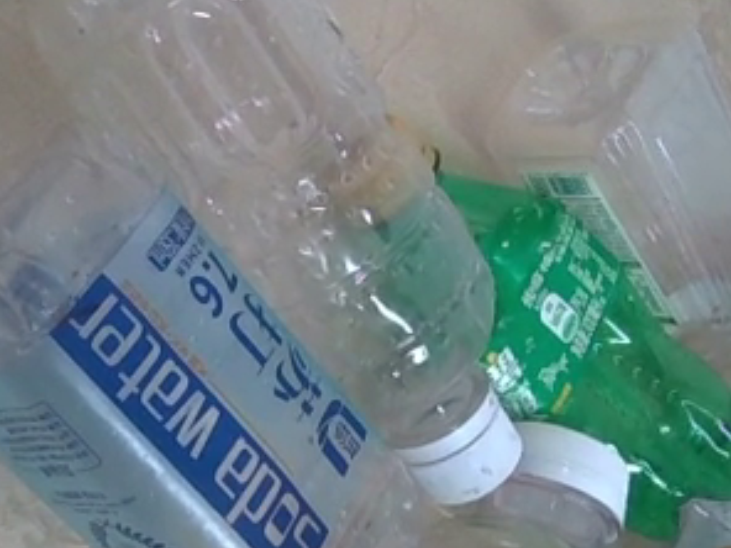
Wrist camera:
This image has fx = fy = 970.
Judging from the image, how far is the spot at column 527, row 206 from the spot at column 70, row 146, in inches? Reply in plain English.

Roughly 6.3 inches.

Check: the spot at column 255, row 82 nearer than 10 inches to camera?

yep

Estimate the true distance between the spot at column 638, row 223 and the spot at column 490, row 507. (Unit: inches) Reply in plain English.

Around 4.1 inches.

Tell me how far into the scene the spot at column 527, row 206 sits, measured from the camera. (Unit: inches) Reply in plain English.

Depth: 11.7 inches.

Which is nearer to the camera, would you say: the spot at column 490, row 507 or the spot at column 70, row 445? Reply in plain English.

It looks like the spot at column 70, row 445 is nearer.

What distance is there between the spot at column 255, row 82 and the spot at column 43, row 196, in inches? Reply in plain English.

About 2.2 inches apart.

